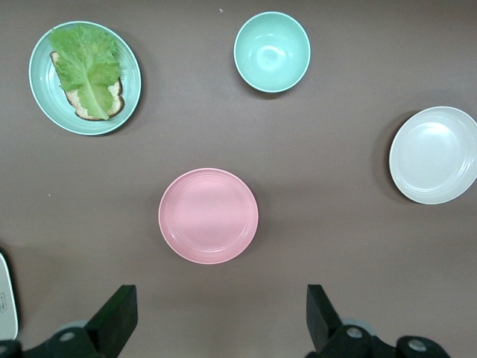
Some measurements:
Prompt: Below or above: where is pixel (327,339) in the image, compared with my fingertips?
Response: Pixel (327,339) appears below the fingertips in the image.

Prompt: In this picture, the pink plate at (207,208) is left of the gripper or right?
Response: It's left for the pink plate at (207,208).

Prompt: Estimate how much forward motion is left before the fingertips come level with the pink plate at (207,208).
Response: 427 millimeters in the pointing direction.

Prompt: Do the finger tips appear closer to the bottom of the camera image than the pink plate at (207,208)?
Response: Yes.

